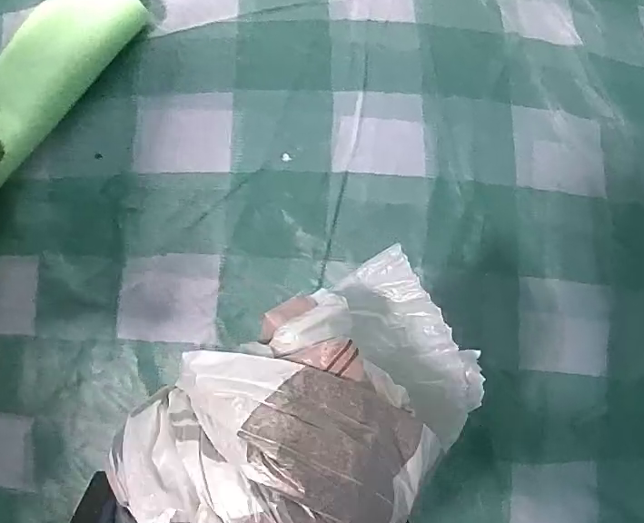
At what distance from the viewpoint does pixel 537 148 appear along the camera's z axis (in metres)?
0.182

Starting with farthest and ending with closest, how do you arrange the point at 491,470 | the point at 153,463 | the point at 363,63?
the point at 363,63 → the point at 491,470 → the point at 153,463

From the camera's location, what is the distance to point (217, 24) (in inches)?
7.64

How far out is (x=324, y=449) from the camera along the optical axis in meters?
0.078

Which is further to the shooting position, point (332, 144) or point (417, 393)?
point (332, 144)

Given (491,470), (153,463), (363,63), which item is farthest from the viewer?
(363,63)

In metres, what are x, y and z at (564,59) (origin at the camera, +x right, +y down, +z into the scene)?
(0.092, -0.077, 0.187)

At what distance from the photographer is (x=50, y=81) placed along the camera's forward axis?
18.1 centimetres

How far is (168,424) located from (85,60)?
15.3 cm

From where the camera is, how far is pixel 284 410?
80 mm

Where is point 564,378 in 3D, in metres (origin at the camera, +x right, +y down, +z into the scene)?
(0.081, 0.036, 0.171)

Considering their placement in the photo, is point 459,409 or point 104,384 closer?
point 459,409

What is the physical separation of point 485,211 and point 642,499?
0.116 metres

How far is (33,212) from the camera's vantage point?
0.187 m

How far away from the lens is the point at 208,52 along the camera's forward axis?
0.193 meters

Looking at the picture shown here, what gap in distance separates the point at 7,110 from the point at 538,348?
20.4 centimetres

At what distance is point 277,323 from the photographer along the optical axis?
9.1 cm

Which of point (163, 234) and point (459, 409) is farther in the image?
point (163, 234)

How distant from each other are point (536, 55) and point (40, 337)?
0.679 feet

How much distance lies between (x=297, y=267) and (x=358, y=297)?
83mm

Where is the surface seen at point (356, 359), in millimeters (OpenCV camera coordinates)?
(5, 15, 86)

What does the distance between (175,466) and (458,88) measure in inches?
6.20

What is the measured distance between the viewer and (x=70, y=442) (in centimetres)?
17.5
